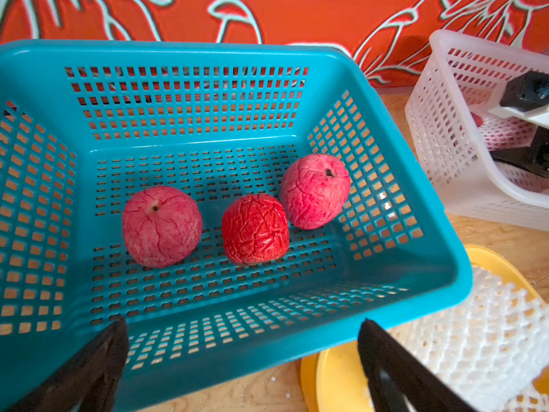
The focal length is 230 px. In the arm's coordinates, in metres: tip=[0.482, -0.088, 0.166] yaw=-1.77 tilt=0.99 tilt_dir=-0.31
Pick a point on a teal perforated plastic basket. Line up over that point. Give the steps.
Teal perforated plastic basket: at (160, 51)
Spot straight below the gripper: (228, 334)
Gap right in the image ~ -0.075 m
Gap up in the image ~ 0.221 m
Image right, in the arm's axes = (cos(yaw), sin(yaw)) = (cos(-1.77), sin(-1.77)) = (-0.198, -0.980)
Image up, in the arm's axes = (-sin(yaw), cos(yaw)) = (0.980, -0.198)
Move = gap right * image right + gap up * image up = -0.075 * (-0.198, -0.980) + 0.221 * (0.980, -0.198) = (0.231, 0.030) m
Target = tip + move = (0.482, -0.088) + (0.231, 0.030) = (0.713, -0.058) m
Length of the move = sqrt(0.231**2 + 0.030**2) = 0.233 m
Already lined up (within 0.02 m)? 0.233 >= 0.02, so no
